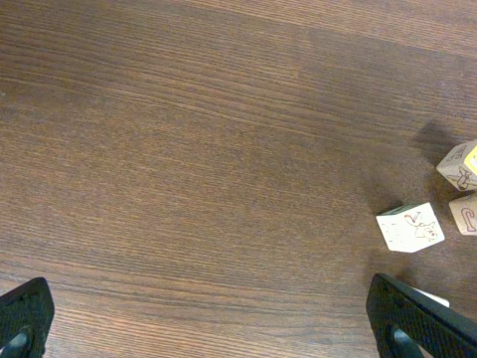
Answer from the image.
How far does the TCP still need to travel forward to reach the level of the cream cube at <408, 224>? Round it. Say it as you would aloud.
thirteen centimetres
Quick one: is the cream cube at <408, 224> leftward of the tool tip? Reply YES or NO.
NO
